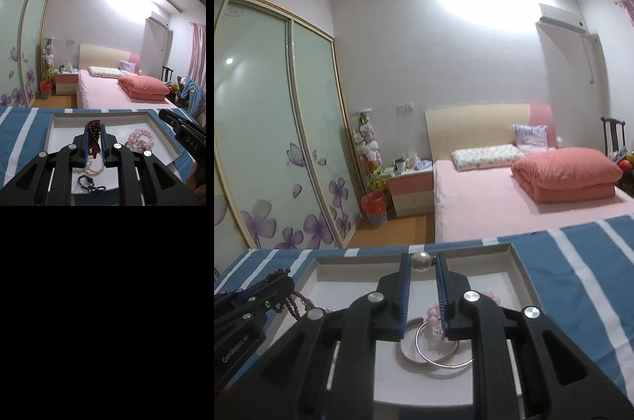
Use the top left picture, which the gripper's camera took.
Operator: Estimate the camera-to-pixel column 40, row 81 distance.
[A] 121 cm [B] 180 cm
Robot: B
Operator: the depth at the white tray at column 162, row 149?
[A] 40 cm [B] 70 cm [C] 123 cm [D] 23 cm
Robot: D
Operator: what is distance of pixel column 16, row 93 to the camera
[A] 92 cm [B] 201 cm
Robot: A
